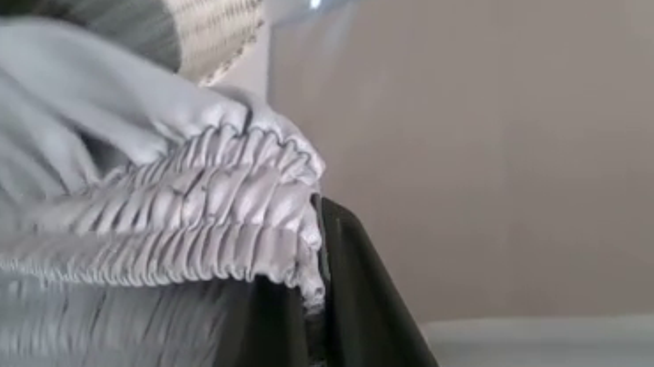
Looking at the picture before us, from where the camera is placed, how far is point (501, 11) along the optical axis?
122.4 cm

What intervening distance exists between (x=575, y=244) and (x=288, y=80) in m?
0.776

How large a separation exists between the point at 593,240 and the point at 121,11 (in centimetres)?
83.4

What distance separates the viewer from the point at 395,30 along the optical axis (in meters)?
1.352

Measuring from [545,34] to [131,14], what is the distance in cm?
75.8

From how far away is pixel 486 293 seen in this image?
1.045m

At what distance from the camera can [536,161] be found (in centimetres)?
107.9

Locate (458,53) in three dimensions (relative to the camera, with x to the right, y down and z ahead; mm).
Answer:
(265, -263, 1243)

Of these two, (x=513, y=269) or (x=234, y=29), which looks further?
(x=513, y=269)

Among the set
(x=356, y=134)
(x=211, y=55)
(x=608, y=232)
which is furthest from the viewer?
(x=356, y=134)

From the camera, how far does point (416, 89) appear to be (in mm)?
1272

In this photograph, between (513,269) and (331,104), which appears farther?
(331,104)

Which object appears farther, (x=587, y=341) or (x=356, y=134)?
(x=356, y=134)

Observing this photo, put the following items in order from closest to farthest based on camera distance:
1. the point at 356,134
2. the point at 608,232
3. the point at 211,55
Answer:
the point at 211,55
the point at 608,232
the point at 356,134

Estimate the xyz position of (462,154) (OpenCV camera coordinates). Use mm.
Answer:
(258, -54, 1161)

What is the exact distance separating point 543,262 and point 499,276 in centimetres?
7.6

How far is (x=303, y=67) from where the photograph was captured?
57.21 inches

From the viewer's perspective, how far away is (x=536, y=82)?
3.711 ft

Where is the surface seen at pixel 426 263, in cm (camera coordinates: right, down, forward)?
(18.9, 15.7, 112.7)

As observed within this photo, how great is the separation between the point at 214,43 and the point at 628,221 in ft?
2.299

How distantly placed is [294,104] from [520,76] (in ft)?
1.707

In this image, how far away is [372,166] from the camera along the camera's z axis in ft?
4.146

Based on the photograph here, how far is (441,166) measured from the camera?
117.8cm
